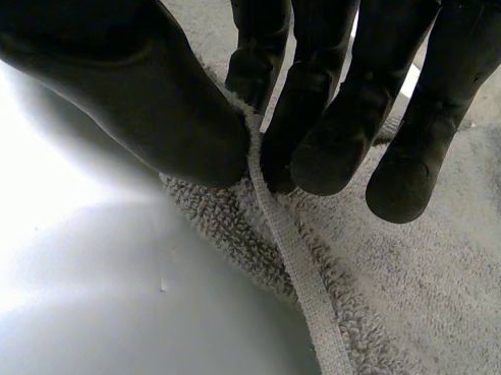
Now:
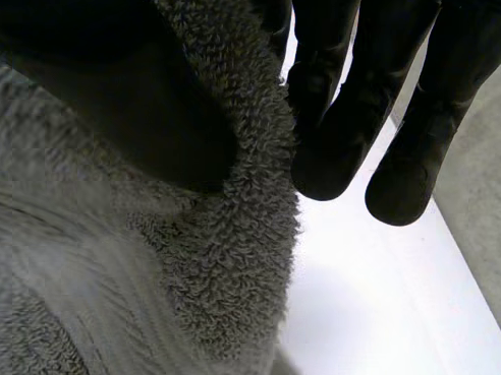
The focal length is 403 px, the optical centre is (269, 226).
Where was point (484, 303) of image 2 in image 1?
out of view
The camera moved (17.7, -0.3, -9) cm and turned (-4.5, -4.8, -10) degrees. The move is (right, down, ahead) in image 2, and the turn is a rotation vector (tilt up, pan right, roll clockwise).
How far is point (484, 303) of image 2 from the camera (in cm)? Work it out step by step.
In image 1: out of view, so can't triangulate
Depth ≈ 57.5 cm
